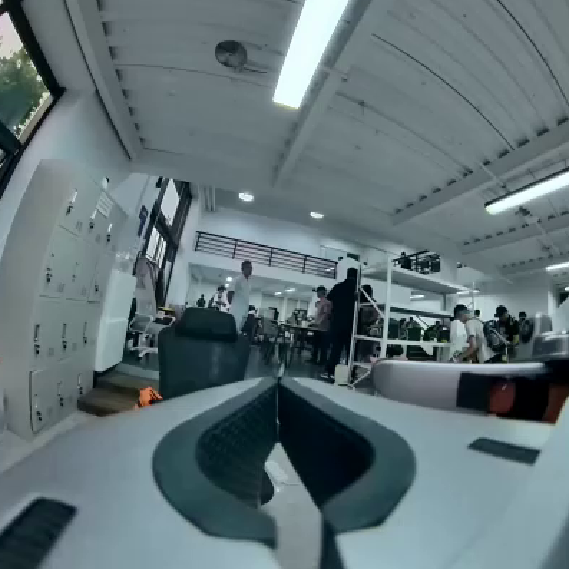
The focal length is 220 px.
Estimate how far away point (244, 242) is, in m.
5.450
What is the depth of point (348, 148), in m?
2.006
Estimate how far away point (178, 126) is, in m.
1.976
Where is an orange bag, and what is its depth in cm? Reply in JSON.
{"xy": [149, 396], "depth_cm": 65.2}
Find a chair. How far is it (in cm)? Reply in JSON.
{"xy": [201, 353], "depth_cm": 111.0}
